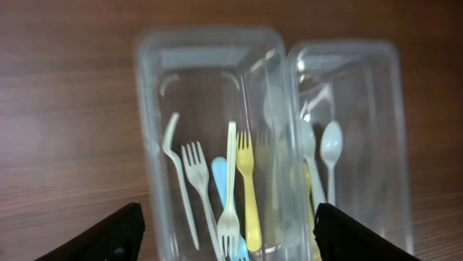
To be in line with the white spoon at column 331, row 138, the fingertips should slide one hundred forty-five millimetres to the right.
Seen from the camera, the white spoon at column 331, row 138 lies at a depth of three hundred thirty-eight millimetres.
